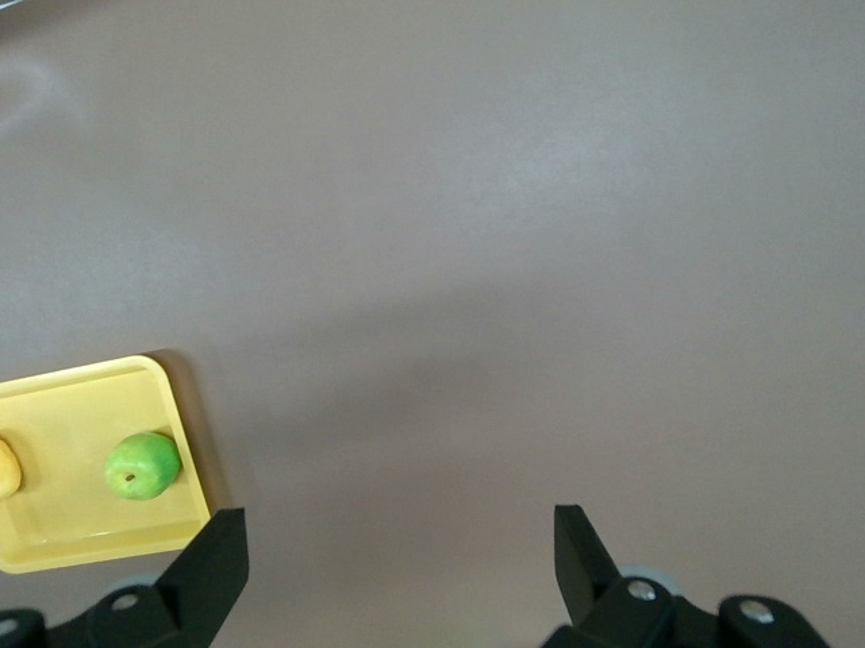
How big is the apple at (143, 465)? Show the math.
True size: about 8.1 cm
Opposite edges: (143, 432), (143, 500)
Size in pixels = 500 - 432 = 68 px
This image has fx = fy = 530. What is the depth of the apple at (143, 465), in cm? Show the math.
Distance = focal length * true size / size in pixels = 530 * 8.1 / 68 = 63.1 cm
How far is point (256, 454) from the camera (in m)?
0.680
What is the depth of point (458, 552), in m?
0.678
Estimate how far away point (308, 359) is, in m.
0.649
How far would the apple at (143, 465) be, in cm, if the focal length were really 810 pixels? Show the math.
Distance = focal length * true size / size in pixels = 810 * 8.1 / 68 = 96.5 cm
